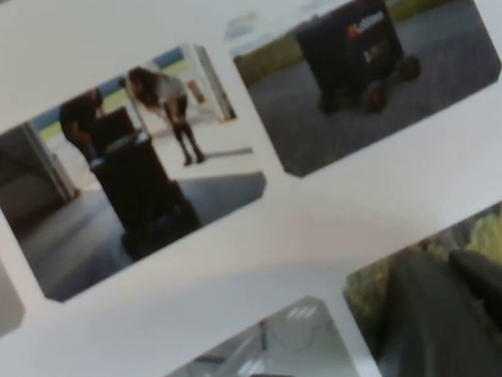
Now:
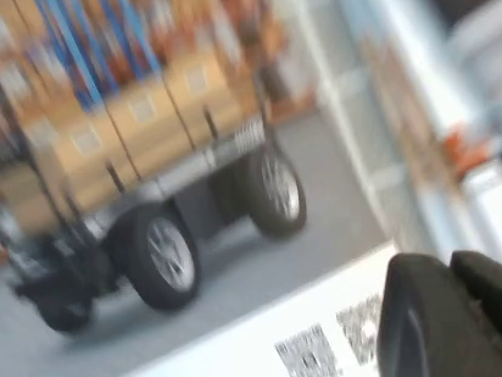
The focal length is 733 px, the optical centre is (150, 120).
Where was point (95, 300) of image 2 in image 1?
out of view
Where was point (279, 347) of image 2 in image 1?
out of view
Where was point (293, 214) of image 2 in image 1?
out of view
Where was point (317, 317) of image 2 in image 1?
out of view
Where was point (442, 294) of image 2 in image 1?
on the gripper
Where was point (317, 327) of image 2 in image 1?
out of view
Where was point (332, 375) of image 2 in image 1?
out of view
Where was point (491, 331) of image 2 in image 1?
on the gripper
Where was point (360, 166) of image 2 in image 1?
out of view
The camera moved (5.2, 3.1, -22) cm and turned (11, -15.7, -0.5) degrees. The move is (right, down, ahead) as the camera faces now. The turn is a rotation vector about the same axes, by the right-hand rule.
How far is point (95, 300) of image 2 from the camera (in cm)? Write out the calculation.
Match in image 1: out of view, so can't triangulate
Estimated depth ≈ 31.3 cm
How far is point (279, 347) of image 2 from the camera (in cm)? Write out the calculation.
Match in image 1: out of view, so can't triangulate
Estimated depth ≈ 30.0 cm
